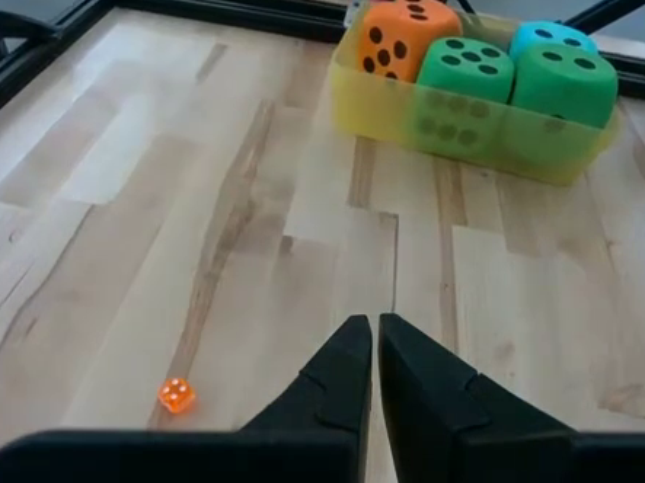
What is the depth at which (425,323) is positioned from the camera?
12.47 inches

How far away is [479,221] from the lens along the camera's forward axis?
39.1 cm

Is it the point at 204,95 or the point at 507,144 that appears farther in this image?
the point at 204,95

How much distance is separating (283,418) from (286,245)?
293mm

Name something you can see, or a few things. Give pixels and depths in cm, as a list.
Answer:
- tiny orange die [175,394]: 25.8 cm
- yellow tray [503,149]: 42.1 cm

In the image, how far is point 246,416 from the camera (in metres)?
0.263

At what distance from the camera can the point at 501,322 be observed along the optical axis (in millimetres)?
324

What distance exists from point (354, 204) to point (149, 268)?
0.166 meters

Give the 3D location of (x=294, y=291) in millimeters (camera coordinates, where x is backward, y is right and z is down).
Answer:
(-324, -19, 35)

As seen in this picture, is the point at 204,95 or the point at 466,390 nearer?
the point at 466,390

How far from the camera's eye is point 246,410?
265 mm

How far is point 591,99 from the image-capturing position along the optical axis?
381mm

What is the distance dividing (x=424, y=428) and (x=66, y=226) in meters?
0.339

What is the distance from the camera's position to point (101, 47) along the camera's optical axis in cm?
51.4

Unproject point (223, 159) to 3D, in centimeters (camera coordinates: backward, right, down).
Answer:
(-41.1, -8.5, -7.1)

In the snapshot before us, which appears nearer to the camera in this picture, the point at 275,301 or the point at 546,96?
the point at 275,301

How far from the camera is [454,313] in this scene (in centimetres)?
32.5

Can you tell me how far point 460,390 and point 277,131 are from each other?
1.321 ft
